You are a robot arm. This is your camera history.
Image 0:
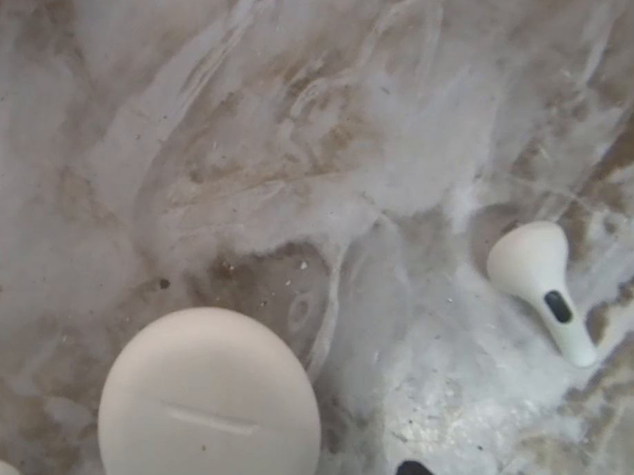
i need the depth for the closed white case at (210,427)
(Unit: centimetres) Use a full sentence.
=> The estimated depth of the closed white case at (210,427) from the camera is 9.5cm.
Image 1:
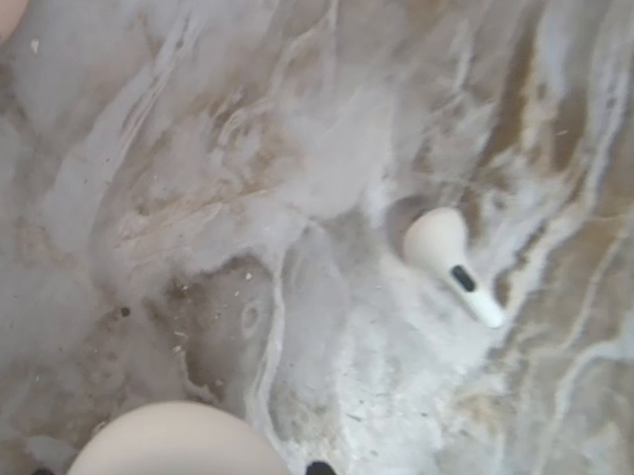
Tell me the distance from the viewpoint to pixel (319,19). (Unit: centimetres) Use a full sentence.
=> Seen from the camera, pixel (319,19) lies at a depth of 13.2cm.
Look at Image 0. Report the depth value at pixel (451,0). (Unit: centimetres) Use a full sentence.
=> The z-distance from the camera to pixel (451,0) is 12.2cm.
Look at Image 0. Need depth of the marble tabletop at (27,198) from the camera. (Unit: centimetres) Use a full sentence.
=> Seen from the camera, the marble tabletop at (27,198) lies at a depth of 10.5cm.
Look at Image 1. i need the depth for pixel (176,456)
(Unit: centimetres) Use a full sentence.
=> The picture puts pixel (176,456) at a depth of 7.8cm.
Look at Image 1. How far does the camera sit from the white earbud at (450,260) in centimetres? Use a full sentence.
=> Looking through the camera, the white earbud at (450,260) is about 12.6cm away.
